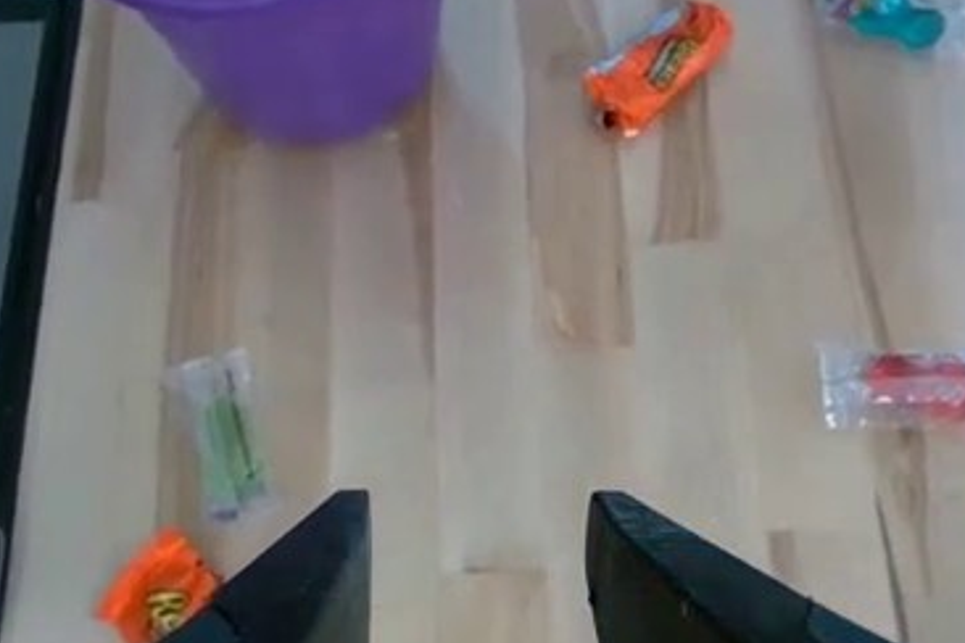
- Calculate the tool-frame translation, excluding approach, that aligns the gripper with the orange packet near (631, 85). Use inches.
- 3.3 inches right and 2.1 inches up
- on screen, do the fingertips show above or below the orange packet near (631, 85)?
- below
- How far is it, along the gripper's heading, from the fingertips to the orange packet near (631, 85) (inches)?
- approximately 12.6 inches
